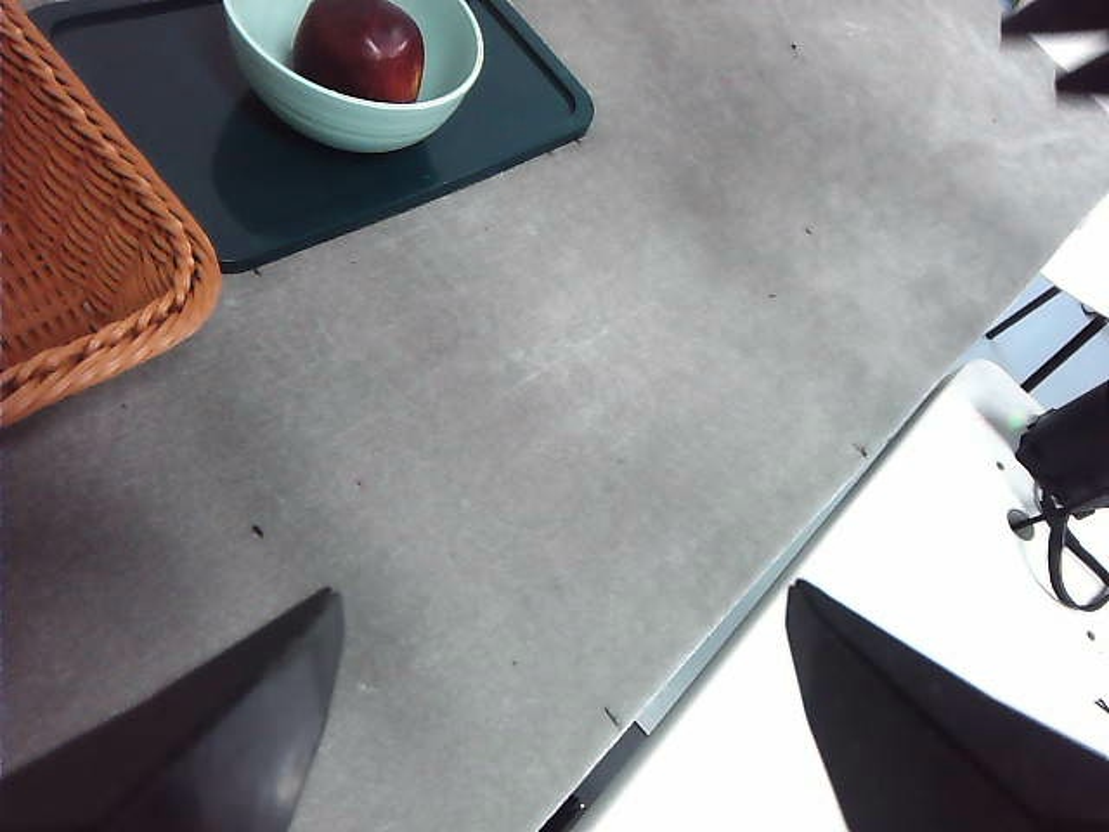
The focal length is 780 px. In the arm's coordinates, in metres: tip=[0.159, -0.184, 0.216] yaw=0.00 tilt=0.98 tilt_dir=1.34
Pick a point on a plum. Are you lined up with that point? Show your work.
Plum: at (361, 47)
Where the gripper would land if lowered vertically: (387, 791)
Error right in the image ~ -0.060 m
Error up in the image ~ 0.299 m
Image right, in the arm's axes = (cos(yaw), sin(yaw)) = (cos(0.00), sin(0.00)) = (1.000, 0.000)
Image up, in the arm's axes = (-sin(yaw), cos(yaw)) = (0.000, 1.000)
Move = error right * image right + error up * image up = -0.060 * (1.000, 0.000) + 0.299 * (0.000, 1.000) = (-0.060, 0.299) m
Goal = tip + move = (0.159, -0.184) + (-0.060, 0.299) = (0.099, 0.115) m
Length of the move = sqrt((-0.060)**2 + 0.299**2) = 0.305 m
Lined up (within 0.02 m)? 0.305 >= 0.02, so no
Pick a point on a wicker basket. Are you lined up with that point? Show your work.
Wicker basket: at (77, 260)
Where the gripper would land if lowered vertically: (387, 791)
Error right in the image ~ -0.146 m
Error up in the image ~ 0.176 m
Image right, in the arm's axes = (cos(yaw), sin(yaw)) = (cos(0.00), sin(0.00)) = (1.000, 0.000)
Image up, in the arm's axes = (-sin(yaw), cos(yaw)) = (0.000, 1.000)
Move = error right * image right + error up * image up = -0.146 * (1.000, 0.000) + 0.176 * (0.000, 1.000) = (-0.146, 0.176) m
Goal = tip + move = (0.159, -0.184) + (-0.146, 0.176) = (0.013, -0.008) m
Length of the move = sqrt((-0.146)**2 + 0.176**2) = 0.229 m
Lined up (within 0.02 m)? 0.229 >= 0.02, so no
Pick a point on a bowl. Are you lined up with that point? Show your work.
Bowl: at (357, 110)
Where the gripper would land if lowered vertically: (387, 791)
Error right in the image ~ -0.056 m
Error up in the image ~ 0.259 m
Image right, in the arm's axes = (cos(yaw), sin(yaw)) = (cos(0.00), sin(0.00)) = (1.000, 0.000)
Image up, in the arm's axes = (-sin(yaw), cos(yaw)) = (0.000, 1.000)
Move = error right * image right + error up * image up = -0.056 * (1.000, 0.000) + 0.259 * (0.000, 1.000) = (-0.056, 0.259) m
Goal = tip + move = (0.159, -0.184) + (-0.056, 0.259) = (0.103, 0.075) m
Length of the move = sqrt((-0.056)**2 + 0.259**2) = 0.265 m
Lined up (within 0.02 m)? 0.265 >= 0.02, so no
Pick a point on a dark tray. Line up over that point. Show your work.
Dark tray: at (260, 174)
Where the gripper would land if lowered vertically: (387, 791)
Error right in the image ~ -0.095 m
Error up in the image ~ 0.260 m
Image right, in the arm's axes = (cos(yaw), sin(yaw)) = (cos(0.00), sin(0.00)) = (1.000, 0.000)
Image up, in the arm's axes = (-sin(yaw), cos(yaw)) = (0.000, 1.000)
Move = error right * image right + error up * image up = -0.095 * (1.000, 0.000) + 0.260 * (0.000, 1.000) = (-0.095, 0.260) m
Goal = tip + move = (0.159, -0.184) + (-0.095, 0.260) = (0.064, 0.076) m
Length of the move = sqrt((-0.095)**2 + 0.260**2) = 0.277 m
Lined up before the move (within 0.02 m)? 0.277 >= 0.02, so no
